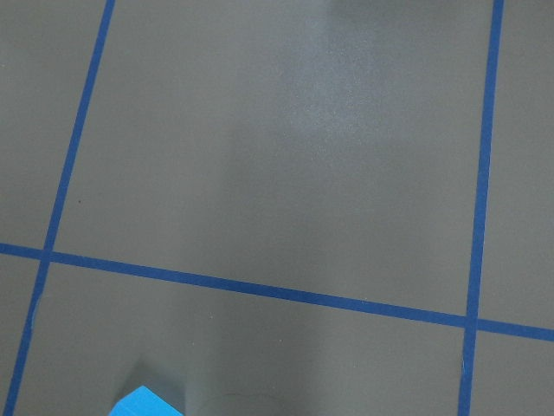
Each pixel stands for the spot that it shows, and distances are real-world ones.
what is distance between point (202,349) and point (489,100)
0.356 m
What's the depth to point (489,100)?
0.379 m
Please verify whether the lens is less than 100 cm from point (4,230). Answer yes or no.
Yes
